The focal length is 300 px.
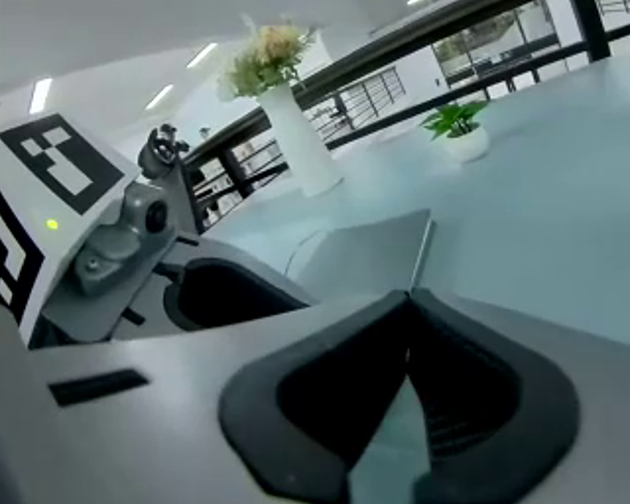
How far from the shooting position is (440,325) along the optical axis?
8.8 centimetres

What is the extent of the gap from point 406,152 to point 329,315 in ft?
1.740

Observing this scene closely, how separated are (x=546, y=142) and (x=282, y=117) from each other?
488 millimetres

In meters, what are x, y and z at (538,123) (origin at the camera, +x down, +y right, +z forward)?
(-0.176, 0.328, 0.328)

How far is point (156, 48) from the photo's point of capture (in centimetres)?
255.2

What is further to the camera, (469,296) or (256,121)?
(256,121)

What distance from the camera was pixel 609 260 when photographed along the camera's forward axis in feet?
0.462

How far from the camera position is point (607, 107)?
0.240 meters

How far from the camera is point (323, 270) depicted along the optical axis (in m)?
0.345

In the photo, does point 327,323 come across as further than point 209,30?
No

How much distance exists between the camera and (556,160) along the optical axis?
0.245 m

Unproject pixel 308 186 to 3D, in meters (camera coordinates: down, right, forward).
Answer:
(-0.136, -0.018, 0.635)

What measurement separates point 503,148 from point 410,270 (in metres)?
0.245

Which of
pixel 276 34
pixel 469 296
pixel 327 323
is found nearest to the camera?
pixel 327 323

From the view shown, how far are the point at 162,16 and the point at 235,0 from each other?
101.5 centimetres

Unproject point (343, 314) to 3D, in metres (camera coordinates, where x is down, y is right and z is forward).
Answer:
(0.019, 0.008, 0.098)

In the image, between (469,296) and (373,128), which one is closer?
(469,296)

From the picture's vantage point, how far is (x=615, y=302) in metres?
0.124

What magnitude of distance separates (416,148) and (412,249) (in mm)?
342

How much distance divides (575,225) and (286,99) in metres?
0.552

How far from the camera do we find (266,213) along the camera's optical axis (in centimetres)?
72.9

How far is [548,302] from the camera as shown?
0.523 ft

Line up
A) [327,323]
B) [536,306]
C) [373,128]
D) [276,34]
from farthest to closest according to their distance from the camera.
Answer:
[373,128] > [276,34] > [536,306] > [327,323]
